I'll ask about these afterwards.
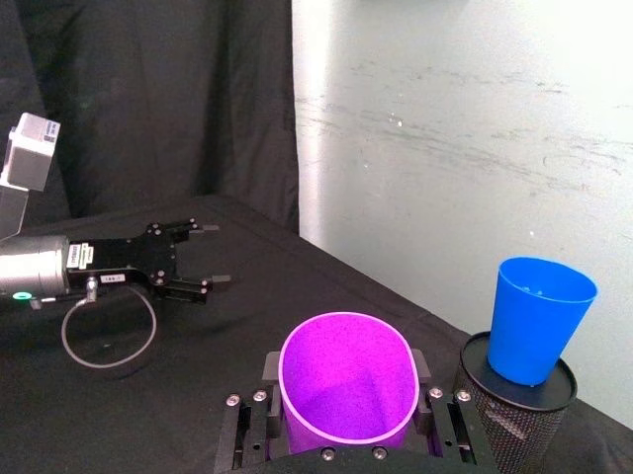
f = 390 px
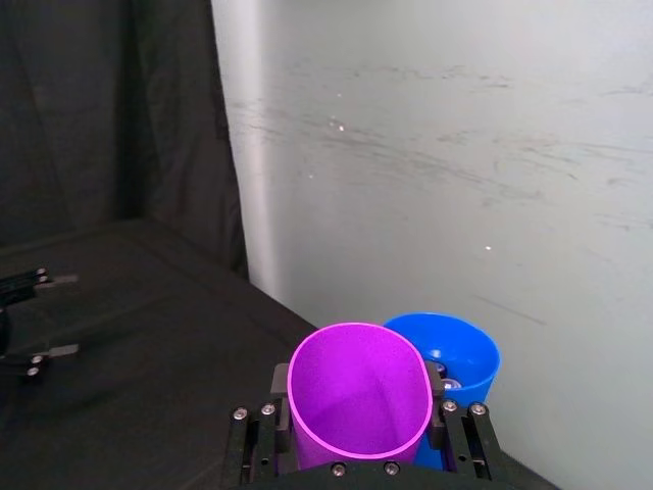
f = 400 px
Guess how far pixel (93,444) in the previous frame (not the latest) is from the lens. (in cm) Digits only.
32.9
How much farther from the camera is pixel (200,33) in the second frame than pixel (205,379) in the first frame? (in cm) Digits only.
37.5
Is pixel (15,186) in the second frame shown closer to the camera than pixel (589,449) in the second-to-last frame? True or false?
false
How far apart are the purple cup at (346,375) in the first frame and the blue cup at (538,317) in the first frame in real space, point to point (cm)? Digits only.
15.9
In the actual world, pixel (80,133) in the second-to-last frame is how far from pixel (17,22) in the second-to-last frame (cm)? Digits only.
19.1
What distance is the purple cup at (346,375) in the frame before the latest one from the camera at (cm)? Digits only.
17.0
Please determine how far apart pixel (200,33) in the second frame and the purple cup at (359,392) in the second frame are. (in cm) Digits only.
81.2
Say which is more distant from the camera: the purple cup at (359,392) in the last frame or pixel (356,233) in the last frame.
pixel (356,233) in the last frame
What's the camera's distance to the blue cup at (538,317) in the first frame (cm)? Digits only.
25.6
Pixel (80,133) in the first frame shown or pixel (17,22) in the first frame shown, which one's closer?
pixel (17,22) in the first frame shown
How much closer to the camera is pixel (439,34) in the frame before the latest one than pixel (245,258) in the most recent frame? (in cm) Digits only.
28.2
